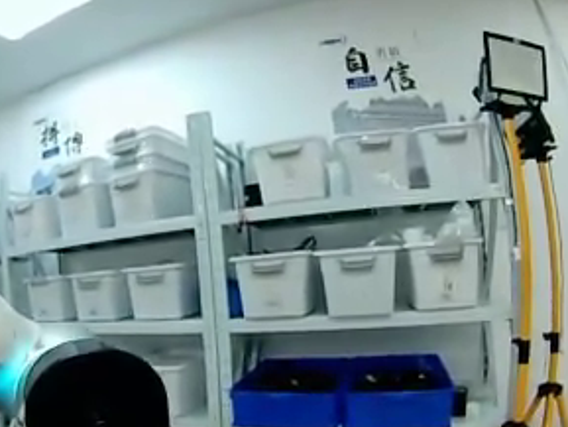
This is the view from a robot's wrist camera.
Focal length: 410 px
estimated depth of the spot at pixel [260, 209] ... 1.55 m
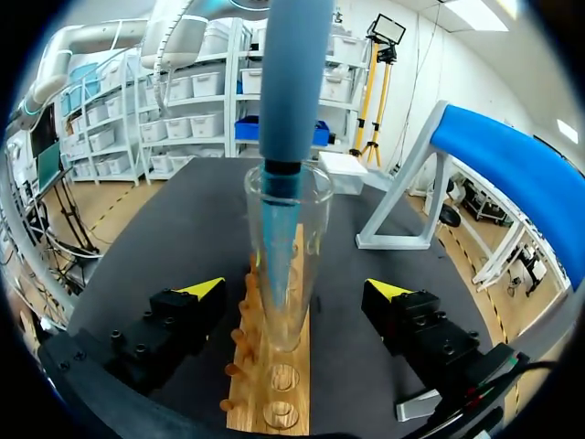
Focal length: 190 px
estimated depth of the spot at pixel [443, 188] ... 0.25 m
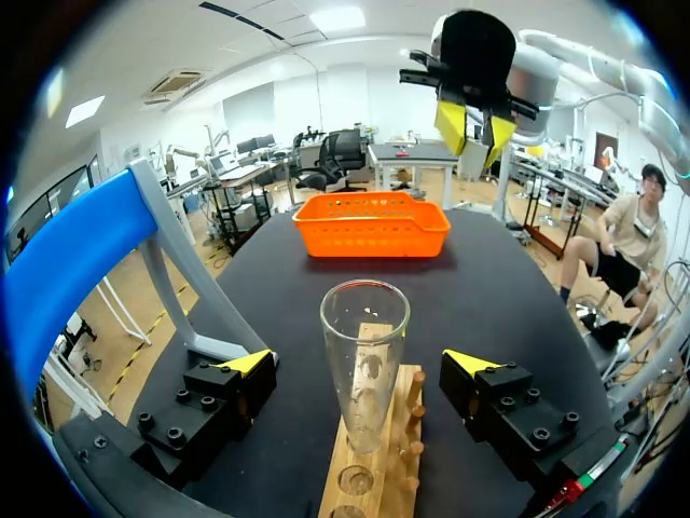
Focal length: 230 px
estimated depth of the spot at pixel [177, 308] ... 0.23 m
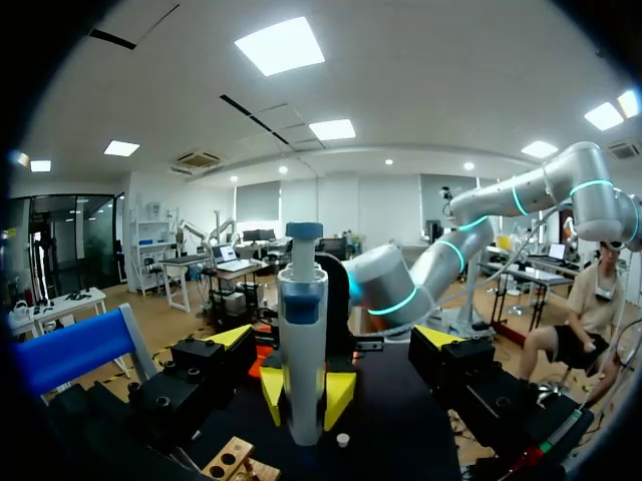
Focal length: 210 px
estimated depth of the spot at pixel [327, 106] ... 2.16 m
